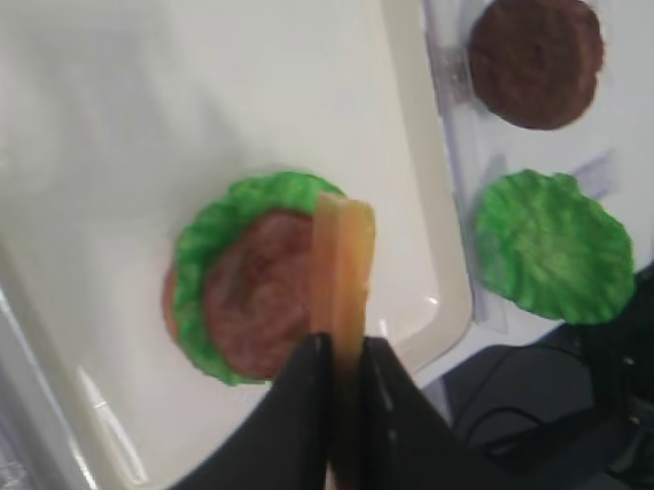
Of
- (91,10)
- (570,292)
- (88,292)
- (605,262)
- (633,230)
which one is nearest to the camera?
(91,10)

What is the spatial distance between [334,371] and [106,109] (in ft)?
0.71

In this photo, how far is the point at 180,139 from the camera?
0.962 ft

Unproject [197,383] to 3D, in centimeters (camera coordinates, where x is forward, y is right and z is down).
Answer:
(32.3, -7.3, 7.8)

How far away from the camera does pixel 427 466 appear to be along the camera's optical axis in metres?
0.07

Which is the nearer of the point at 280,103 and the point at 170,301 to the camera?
the point at 170,301

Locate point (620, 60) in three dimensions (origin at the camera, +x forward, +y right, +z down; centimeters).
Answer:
(46.2, 24.4, -15.4)

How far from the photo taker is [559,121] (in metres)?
0.33

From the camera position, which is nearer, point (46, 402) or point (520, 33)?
point (46, 402)

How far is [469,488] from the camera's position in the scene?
0.07m

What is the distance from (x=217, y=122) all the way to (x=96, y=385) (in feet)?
0.49

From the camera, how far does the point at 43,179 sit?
267 mm

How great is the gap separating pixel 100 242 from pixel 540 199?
27.5 cm

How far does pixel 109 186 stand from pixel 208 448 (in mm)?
161

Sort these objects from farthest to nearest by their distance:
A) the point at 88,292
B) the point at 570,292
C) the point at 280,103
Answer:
the point at 570,292, the point at 280,103, the point at 88,292

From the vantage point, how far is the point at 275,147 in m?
0.32

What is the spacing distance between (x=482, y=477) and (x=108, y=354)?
263 millimetres

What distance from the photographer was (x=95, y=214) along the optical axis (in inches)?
11.03

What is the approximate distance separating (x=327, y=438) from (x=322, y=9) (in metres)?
0.27

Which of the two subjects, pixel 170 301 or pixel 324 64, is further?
pixel 324 64

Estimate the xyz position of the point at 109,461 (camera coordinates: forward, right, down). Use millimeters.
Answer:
(303, -114, 114)

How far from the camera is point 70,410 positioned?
0.29 metres

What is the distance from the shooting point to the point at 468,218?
16.05 inches
